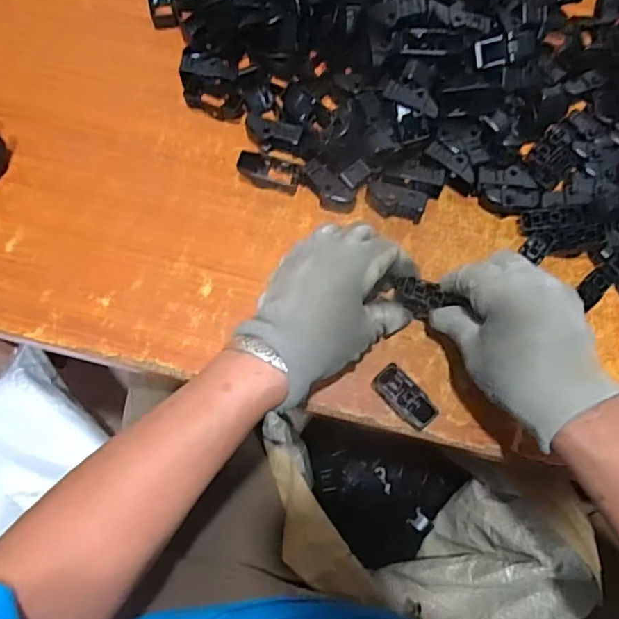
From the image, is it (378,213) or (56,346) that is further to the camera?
(378,213)

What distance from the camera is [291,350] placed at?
1.055 feet

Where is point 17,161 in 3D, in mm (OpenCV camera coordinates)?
(-244, -123, 446)

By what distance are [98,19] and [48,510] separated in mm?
439

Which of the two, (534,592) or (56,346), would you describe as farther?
(534,592)

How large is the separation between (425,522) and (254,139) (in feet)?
1.351

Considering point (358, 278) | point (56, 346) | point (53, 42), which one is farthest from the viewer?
point (53, 42)

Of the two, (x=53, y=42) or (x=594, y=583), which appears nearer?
(x=594, y=583)

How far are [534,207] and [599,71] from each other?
0.495ft

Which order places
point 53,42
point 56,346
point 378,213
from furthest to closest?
point 53,42, point 378,213, point 56,346

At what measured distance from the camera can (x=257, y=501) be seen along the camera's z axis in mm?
478

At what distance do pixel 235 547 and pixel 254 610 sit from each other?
5.7 cm

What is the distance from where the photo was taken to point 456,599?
1.581 feet

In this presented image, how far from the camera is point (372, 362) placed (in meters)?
0.392

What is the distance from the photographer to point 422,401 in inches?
14.43

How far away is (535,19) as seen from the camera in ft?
1.486

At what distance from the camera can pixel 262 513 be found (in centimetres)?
47.8

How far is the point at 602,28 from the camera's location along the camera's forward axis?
48.4cm

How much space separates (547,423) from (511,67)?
11.64 inches

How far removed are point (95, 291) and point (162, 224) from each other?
0.075 meters

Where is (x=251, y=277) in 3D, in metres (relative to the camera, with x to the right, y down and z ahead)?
(-0.046, -0.025, 0.416)

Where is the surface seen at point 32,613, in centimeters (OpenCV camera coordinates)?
(-13.4, 14.8, 24.8)

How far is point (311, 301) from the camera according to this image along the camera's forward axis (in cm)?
33.3
